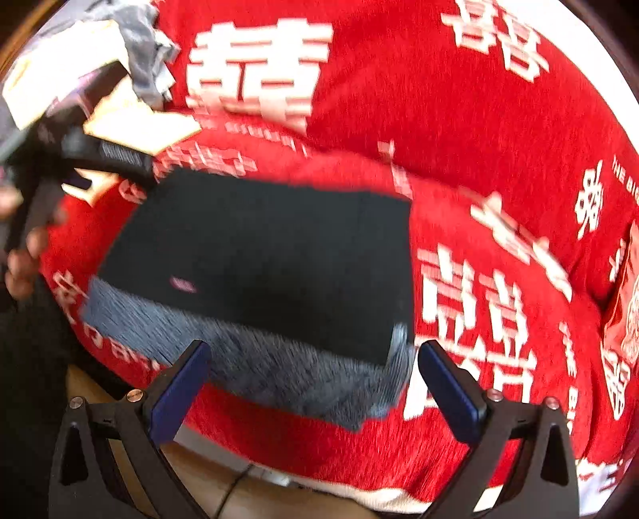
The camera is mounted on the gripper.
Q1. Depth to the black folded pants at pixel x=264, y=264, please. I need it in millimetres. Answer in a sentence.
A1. Along the camera's viewing axis, the black folded pants at pixel x=264, y=264 is 174 millimetres out.

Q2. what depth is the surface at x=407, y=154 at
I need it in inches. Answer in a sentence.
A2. In this image, the depth of the surface at x=407, y=154 is roughly 17 inches.

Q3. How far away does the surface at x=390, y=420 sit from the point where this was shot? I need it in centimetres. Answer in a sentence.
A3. From the viewpoint of this photo, the surface at x=390, y=420 is 17 centimetres away.

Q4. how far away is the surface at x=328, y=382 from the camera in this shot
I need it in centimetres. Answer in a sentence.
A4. The surface at x=328, y=382 has a depth from the camera of 13 centimetres.

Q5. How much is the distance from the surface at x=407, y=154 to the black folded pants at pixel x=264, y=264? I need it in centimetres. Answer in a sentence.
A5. As the crow flies, the surface at x=407, y=154 to the black folded pants at pixel x=264, y=264 is 41 centimetres.

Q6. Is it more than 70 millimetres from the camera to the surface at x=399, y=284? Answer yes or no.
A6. Yes

